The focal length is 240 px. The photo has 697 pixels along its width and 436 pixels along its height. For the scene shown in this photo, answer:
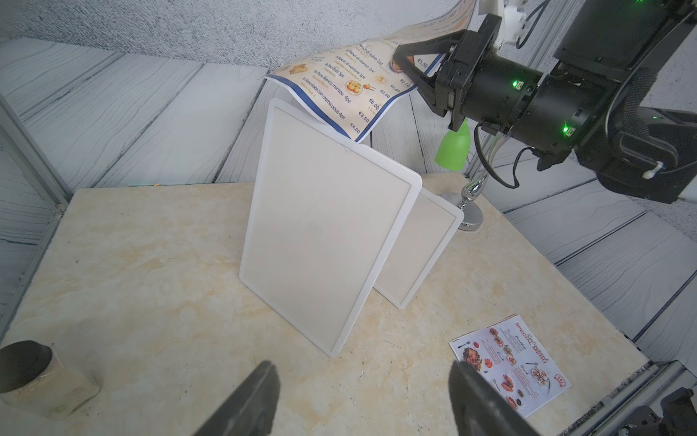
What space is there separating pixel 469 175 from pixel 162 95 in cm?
93.9

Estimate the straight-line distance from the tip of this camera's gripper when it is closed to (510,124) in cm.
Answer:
24.8

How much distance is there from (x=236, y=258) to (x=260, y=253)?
0.326 feet

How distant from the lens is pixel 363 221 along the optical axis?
298 mm

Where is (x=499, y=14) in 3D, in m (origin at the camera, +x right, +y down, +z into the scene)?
(0.134, -0.191, 0.229)

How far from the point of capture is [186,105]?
0.482 m

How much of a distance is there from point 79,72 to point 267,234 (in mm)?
404

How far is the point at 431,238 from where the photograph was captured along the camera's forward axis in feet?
1.362

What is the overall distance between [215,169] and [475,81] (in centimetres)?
56.4

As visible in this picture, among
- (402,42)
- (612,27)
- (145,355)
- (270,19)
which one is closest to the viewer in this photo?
(612,27)

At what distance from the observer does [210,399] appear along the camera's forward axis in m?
0.320

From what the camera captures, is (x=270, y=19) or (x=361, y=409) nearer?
(x=361, y=409)

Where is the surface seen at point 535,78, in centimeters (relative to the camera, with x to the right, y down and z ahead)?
(16.0, -12.8, 21.8)

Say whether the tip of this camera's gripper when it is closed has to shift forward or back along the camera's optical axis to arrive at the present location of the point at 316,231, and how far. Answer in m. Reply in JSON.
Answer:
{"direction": "forward", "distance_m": 0.235}

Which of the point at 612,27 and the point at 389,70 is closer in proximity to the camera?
the point at 612,27

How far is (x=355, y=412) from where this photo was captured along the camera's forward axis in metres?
0.352

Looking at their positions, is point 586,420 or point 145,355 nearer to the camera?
point 145,355

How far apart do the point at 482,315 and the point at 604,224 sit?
17.43 inches

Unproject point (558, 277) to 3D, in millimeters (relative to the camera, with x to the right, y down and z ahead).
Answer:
(549, 117, 662)

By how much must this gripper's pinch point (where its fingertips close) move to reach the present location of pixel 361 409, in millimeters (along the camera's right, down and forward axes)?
(6, 194, 261)

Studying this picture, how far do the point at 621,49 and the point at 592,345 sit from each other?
1.963ft

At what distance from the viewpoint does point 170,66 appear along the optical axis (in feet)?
1.452

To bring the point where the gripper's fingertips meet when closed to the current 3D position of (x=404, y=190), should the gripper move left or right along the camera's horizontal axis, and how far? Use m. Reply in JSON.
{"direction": "right", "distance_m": 0.052}

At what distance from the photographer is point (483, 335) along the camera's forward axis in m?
0.488

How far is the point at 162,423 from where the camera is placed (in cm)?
29.6

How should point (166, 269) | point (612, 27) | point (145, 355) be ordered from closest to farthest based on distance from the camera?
point (612, 27), point (145, 355), point (166, 269)

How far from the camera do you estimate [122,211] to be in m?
0.452
